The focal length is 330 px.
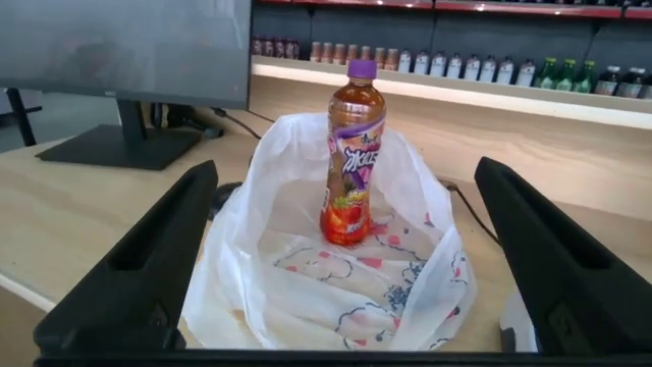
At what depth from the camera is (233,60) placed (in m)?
0.579

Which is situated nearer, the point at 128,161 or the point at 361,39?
the point at 128,161

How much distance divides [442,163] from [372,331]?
0.408 metres

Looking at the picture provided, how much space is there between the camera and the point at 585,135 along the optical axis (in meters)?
0.518

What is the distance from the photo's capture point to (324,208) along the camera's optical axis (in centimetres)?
42.6

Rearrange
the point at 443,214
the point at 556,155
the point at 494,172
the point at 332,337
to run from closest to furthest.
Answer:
the point at 494,172 → the point at 332,337 → the point at 443,214 → the point at 556,155

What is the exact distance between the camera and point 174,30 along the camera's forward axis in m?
0.579

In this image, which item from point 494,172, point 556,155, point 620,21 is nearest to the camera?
point 494,172

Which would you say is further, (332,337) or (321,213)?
(321,213)

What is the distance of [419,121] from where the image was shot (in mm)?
613

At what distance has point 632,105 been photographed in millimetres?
458

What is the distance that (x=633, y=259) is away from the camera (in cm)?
43.1

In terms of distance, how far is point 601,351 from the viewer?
0.066 meters

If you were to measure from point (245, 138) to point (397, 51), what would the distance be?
135.4 cm

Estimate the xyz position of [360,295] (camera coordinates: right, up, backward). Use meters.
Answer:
(0.039, -0.117, -0.345)

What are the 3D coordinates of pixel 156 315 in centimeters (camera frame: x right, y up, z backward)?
(-3.8, -3.0, -7.5)

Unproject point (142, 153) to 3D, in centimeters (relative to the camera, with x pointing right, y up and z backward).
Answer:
(-34.0, 5.5, -62.7)

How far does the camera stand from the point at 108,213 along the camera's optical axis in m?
0.451

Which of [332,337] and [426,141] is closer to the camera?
[332,337]

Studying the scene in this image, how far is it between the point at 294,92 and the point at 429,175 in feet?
1.204

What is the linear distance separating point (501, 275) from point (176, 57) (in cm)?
60.4

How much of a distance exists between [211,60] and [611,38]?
6.160 ft

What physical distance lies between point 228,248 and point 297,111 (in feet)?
1.415
